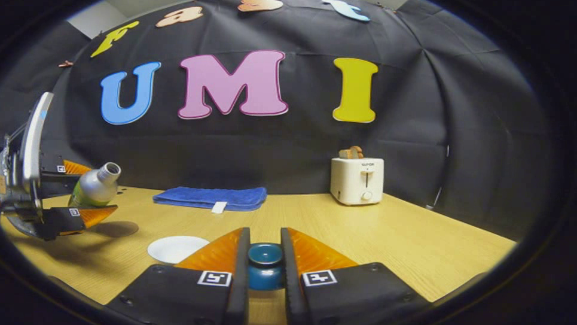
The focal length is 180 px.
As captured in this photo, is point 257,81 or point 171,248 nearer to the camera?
point 171,248

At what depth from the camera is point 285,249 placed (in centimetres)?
10.4

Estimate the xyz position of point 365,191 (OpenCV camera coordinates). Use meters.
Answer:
(0.217, 0.087, 0.462)

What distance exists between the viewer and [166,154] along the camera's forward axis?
0.532 meters

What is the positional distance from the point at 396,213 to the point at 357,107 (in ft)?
1.333

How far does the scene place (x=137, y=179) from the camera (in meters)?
0.536

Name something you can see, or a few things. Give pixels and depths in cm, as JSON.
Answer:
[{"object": "teacup lid", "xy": [265, 259], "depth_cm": 9.7}]

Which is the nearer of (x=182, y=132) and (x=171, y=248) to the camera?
(x=171, y=248)

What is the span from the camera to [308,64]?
50.9 centimetres

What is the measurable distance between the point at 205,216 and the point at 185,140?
1.029 feet

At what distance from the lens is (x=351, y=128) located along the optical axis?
1.945 ft

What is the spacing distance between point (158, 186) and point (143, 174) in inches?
3.35

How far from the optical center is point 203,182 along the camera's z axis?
0.585 metres

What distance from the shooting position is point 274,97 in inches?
20.92

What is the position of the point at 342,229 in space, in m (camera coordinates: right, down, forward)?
(0.110, 0.145, 0.320)

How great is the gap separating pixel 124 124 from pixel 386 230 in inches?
35.73

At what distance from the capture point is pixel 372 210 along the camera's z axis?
0.424 meters

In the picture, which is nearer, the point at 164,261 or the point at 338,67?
the point at 164,261
